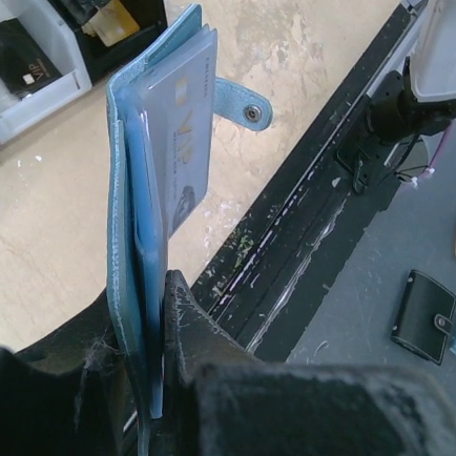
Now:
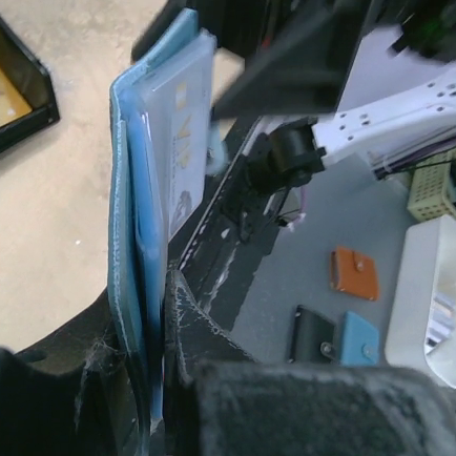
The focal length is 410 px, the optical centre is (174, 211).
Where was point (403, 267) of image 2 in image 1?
out of view
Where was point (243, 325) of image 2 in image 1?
[345, 282]
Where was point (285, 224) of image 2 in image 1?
[406, 179]
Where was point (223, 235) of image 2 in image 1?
[333, 184]
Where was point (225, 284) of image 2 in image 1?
[329, 236]
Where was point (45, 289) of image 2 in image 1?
hidden
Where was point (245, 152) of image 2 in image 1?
[369, 93]
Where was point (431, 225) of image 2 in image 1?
out of view
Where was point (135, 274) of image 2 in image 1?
on the gripper
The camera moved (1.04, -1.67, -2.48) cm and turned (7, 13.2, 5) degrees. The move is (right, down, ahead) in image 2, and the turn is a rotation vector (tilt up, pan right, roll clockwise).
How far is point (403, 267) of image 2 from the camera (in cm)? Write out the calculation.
In image 1: out of view, so can't triangulate
Depth by eye ≈ 80.6 cm
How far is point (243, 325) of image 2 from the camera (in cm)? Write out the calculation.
In image 1: (345, 282)
Lens distortion: small
Corrected for the turn = (345, 282) rotated by (-7, -13.2, -5) degrees = (252, 318)
Parallax in x = 252 - 243 = 9 px, too small to triangulate
Depth by eye ≈ 59.4 cm
